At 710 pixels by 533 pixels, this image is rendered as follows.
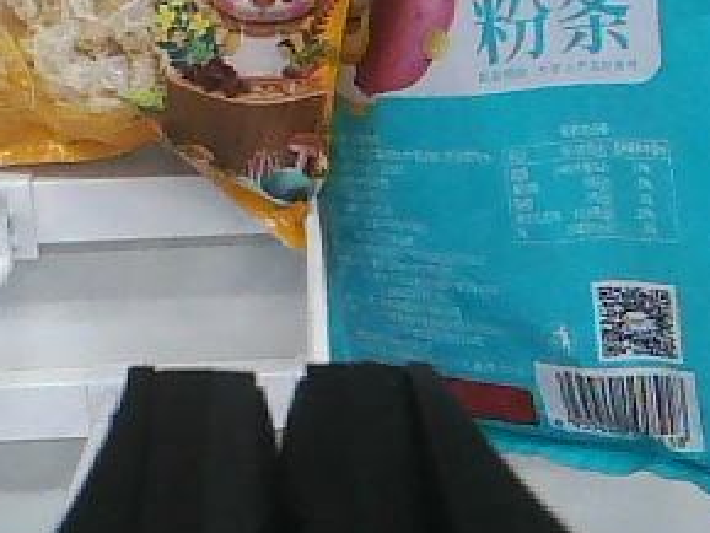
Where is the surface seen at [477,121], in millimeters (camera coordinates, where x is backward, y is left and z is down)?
(-444, -45, -53)

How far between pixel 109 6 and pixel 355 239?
136 mm

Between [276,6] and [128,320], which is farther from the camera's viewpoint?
[128,320]

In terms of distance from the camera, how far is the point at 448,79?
1.446 feet

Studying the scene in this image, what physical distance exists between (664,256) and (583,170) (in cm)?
4.1

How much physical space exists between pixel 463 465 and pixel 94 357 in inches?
20.03

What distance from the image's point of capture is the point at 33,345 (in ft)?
1.916

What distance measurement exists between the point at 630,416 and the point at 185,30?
0.716ft

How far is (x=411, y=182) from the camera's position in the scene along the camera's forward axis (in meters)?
0.466

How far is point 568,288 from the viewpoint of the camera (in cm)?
45.8

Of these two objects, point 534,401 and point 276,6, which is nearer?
point 276,6

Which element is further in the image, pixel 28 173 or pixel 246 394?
pixel 28 173

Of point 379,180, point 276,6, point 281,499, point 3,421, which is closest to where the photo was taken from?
point 281,499

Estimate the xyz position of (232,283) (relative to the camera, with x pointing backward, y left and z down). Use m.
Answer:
(-0.574, 0.058, 0.008)

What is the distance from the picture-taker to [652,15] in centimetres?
41.2

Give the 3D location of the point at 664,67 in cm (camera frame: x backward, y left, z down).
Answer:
(-41.7, -10.5, -6.8)

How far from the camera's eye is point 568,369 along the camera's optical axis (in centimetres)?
46.9

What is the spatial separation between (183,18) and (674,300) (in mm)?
205

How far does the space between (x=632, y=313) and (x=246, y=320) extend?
0.655 ft

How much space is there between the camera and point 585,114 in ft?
1.422

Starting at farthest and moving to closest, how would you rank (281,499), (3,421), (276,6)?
(3,421), (276,6), (281,499)

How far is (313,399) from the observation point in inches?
4.45

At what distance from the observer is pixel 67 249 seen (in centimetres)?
56.5
